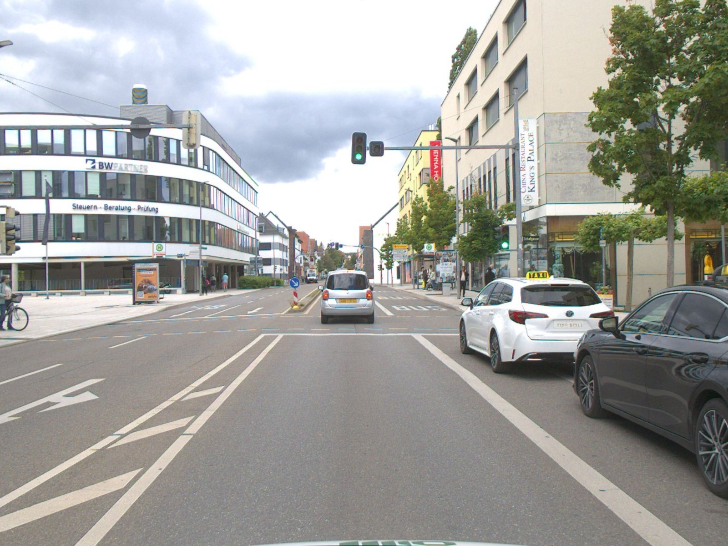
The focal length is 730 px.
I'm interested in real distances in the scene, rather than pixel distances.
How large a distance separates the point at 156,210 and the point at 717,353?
68.1 metres

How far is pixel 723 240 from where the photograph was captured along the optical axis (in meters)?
69.8

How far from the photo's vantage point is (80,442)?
6683 mm

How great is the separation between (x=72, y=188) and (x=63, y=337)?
158ft

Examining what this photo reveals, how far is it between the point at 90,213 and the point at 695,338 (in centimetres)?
6617

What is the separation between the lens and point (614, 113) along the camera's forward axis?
46.3 feet

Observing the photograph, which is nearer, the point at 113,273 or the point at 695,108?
the point at 695,108

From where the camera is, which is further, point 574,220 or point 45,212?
point 45,212

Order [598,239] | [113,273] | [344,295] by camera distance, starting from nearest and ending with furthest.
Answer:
1. [344,295]
2. [598,239]
3. [113,273]

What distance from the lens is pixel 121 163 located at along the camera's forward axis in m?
67.4

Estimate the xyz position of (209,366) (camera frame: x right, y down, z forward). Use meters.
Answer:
(-2.56, 1.47, 12.12)

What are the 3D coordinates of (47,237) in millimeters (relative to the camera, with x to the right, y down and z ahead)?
(-24273, -2580, 56081)

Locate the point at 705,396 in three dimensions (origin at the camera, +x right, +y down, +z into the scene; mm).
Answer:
(2554, 883, 5523)

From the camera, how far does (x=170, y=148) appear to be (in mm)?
71392

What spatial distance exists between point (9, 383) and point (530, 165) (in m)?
25.2

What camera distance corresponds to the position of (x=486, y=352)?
40.7ft

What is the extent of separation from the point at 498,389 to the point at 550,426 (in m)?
2.41

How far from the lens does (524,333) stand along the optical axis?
10.7m

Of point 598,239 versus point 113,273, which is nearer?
point 598,239

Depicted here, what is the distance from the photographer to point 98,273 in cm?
7492

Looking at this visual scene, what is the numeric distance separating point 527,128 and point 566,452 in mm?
27617

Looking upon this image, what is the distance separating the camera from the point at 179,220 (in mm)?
72033

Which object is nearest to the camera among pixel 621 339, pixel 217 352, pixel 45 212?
pixel 621 339
